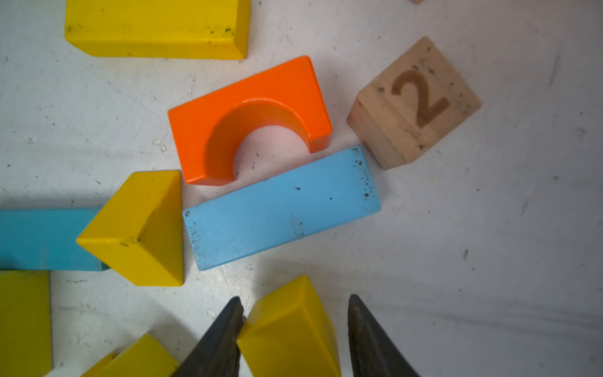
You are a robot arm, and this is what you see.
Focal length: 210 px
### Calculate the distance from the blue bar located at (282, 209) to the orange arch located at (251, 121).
roughly 4.0 cm

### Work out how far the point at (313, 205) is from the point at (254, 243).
~3.1 cm

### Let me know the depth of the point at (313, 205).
Close to 9.3 cm.

